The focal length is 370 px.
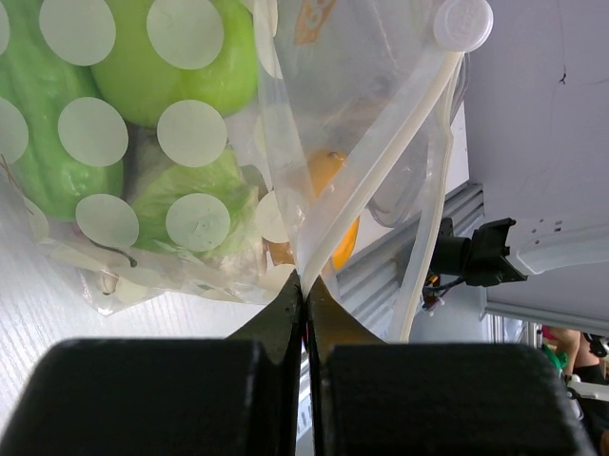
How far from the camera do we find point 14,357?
0.209 meters

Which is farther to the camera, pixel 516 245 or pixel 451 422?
pixel 516 245

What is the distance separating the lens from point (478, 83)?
75.8cm

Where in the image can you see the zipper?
(382, 161)

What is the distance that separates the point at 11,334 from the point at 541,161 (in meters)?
0.845

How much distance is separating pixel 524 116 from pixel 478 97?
0.099 m

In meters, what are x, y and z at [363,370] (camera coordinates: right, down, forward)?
(0.005, 0.013, 0.033)

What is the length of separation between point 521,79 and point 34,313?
2.723 ft

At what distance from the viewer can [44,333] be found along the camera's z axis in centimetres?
21.9

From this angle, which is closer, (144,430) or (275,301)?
(144,430)

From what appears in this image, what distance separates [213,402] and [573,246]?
53.5cm

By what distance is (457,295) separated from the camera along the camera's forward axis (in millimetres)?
733

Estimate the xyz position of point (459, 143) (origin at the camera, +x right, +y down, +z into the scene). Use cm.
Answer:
(30.1, -16.5, 72.9)

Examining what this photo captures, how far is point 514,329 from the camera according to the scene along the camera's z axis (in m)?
1.093

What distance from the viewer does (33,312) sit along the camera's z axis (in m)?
0.214

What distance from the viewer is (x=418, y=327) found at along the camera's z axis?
604mm

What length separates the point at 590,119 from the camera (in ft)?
2.174

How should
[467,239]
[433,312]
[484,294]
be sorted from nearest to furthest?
1. [467,239]
2. [433,312]
3. [484,294]
